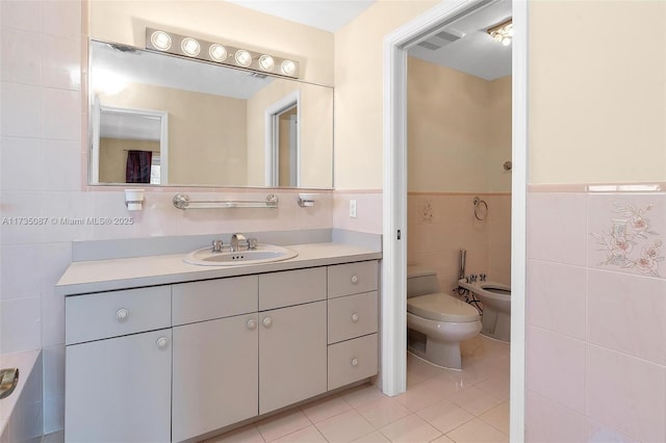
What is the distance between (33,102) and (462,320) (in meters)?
2.59

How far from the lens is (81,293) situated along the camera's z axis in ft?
4.22

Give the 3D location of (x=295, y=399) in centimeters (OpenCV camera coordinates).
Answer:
(-19, 91, 176)

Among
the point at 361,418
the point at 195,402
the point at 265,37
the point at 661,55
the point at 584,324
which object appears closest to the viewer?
the point at 661,55

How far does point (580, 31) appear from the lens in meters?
1.12

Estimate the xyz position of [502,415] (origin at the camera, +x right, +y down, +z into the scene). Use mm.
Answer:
(890, 1021, 1815)

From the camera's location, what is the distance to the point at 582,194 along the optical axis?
1.13 metres

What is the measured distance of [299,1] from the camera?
208 centimetres

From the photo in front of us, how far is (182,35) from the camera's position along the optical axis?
1.96 m

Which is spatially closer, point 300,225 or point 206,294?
point 206,294

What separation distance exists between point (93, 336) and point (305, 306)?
0.90 meters

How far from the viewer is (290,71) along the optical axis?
90.0 inches

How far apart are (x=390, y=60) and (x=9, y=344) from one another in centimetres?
235

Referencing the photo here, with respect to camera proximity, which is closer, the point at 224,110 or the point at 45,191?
the point at 45,191

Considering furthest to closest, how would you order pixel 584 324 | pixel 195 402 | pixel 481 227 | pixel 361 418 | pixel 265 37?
pixel 481 227, pixel 265 37, pixel 361 418, pixel 195 402, pixel 584 324

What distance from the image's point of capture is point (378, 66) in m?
2.03

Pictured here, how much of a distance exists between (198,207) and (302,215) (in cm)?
67

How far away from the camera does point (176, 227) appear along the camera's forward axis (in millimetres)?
1944

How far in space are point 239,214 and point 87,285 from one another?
0.96 metres

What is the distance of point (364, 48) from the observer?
2141mm

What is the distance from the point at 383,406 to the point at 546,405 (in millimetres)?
903

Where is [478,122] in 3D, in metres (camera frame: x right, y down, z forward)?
(1.36, -0.93, 3.22)

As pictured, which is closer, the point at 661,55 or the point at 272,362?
the point at 661,55
